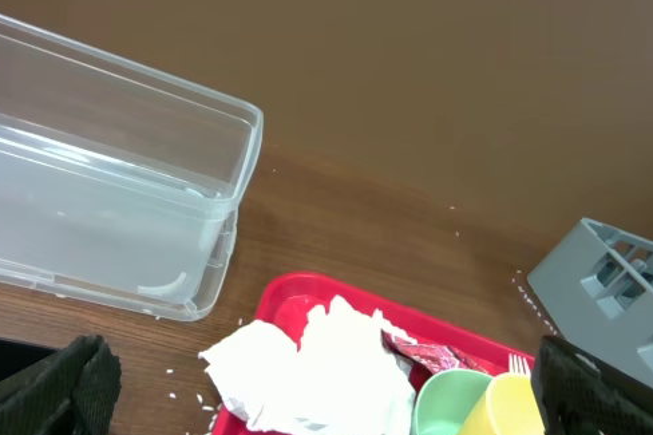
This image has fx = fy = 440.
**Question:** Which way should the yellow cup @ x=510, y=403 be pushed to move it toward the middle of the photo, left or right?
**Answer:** left

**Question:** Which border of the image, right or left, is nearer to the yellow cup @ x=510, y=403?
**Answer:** right

